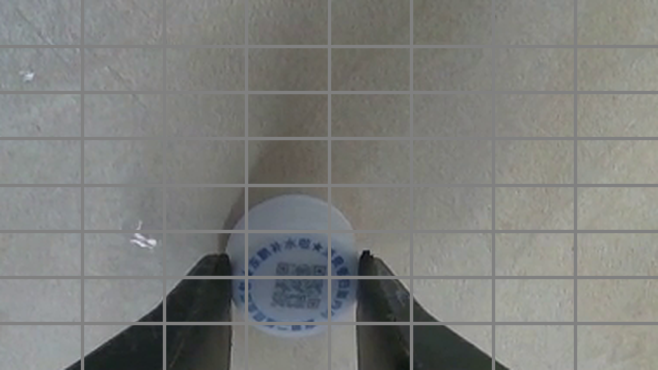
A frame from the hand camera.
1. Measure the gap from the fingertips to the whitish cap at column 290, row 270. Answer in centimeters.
Right now, the whitish cap at column 290, row 270 is 0.5 cm from the gripper tips.
